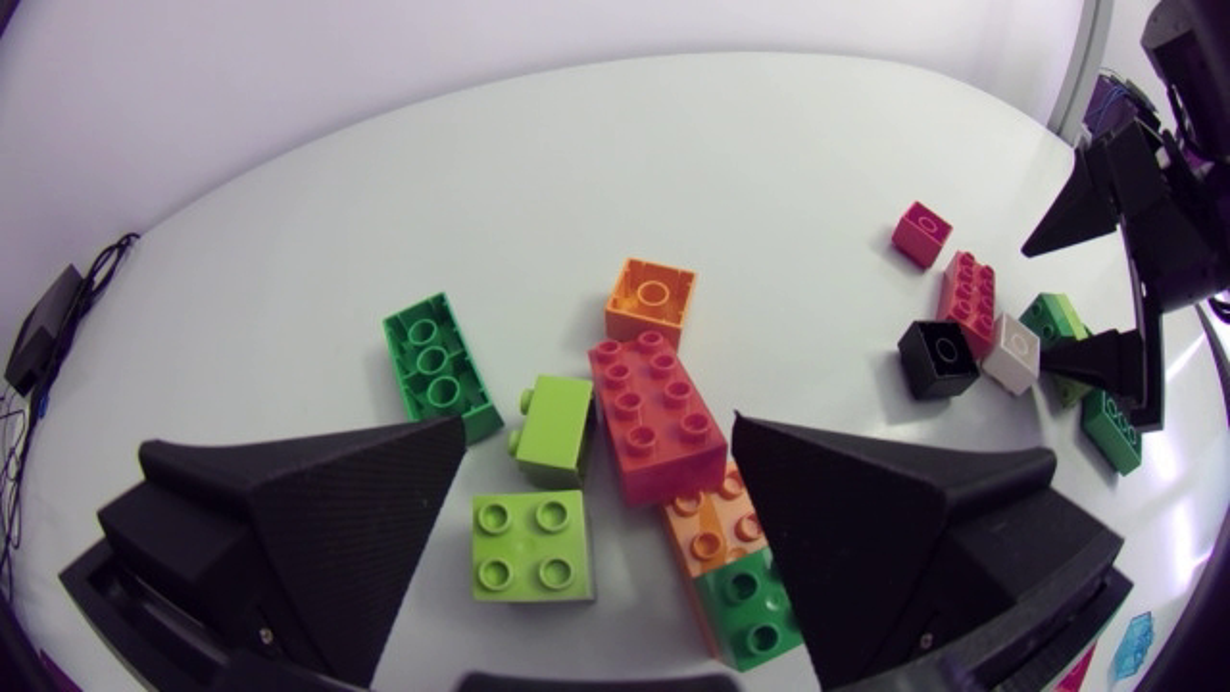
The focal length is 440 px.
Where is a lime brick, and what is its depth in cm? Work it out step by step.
Location: (558, 404)
Edge pixels: (522, 428), (587, 437)
Size in the image = √((587 − 522)² + (437 − 428)²) = 66 px
Actual size ≈ 2.1 cm
Depth = focal length × actual size / size in the image = 440 × 2.1 / 66 = 14.0 cm
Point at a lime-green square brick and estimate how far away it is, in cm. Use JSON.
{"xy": [531, 537], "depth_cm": 10.5}
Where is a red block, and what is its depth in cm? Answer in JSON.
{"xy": [667, 443], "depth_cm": 12.2}
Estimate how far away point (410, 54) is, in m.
0.361
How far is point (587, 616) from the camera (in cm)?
12.1
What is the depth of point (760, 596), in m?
0.090
